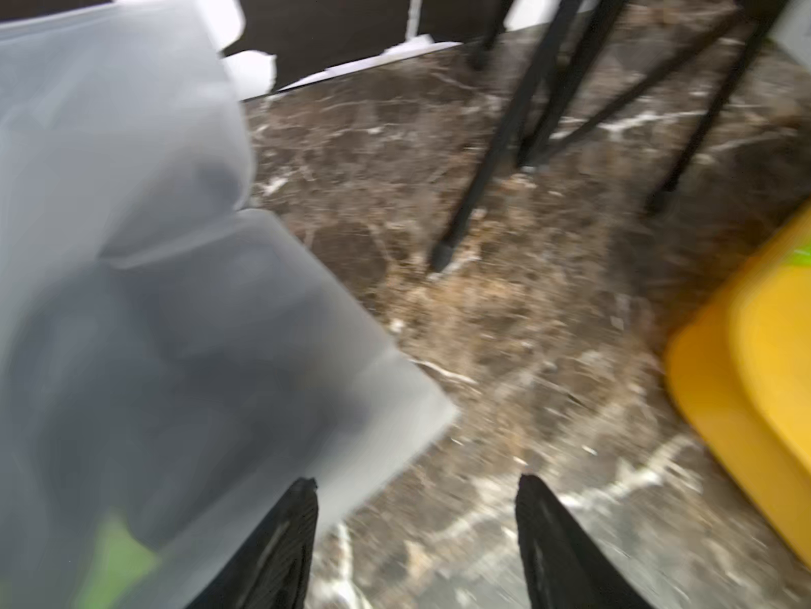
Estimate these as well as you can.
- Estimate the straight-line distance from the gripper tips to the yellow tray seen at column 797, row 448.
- 194 mm.
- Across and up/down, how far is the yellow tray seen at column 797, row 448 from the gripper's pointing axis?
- 182 mm right / 44 mm down.
